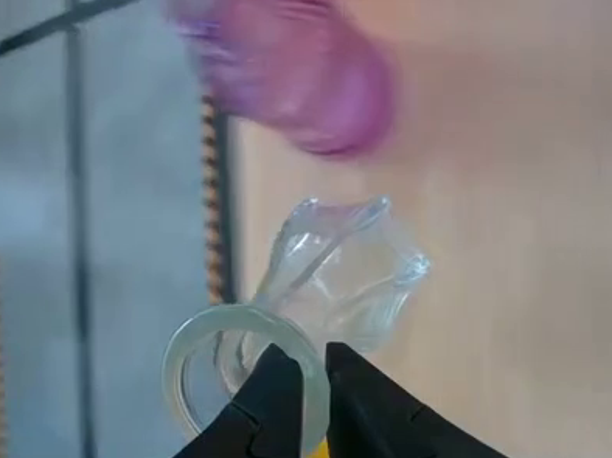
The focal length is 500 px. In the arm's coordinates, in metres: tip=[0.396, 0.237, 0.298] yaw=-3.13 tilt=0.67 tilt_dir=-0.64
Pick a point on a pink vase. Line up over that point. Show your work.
Pink vase: at (294, 72)
Spot straight below the gripper: (470, 328)
Gap right in the picture ≈ -0.041 m
Gap up in the picture ≈ 0.099 m
Picture right, in the arm's axes = (cos(yaw), sin(yaw)) = (cos(-3.13), sin(-3.13)) = (-1.000, -0.012)
Picture up, in the arm's axes = (-sin(yaw), cos(yaw)) = (0.012, -1.000)
Move = gap right × picture right + gap up × picture up = -0.041 × (-1.000, -0.012) + 0.099 × (0.012, -1.000) = (0.042, -0.099) m
Goal = tip + move = (0.396, 0.237) + (0.042, -0.099) = (0.438, 0.138) m
Length of the move = √(0.042² + (-0.099)²) = 0.108 m
Lined up to begin with (within 0.02 m)? 0.108 ≥ 0.02, so no
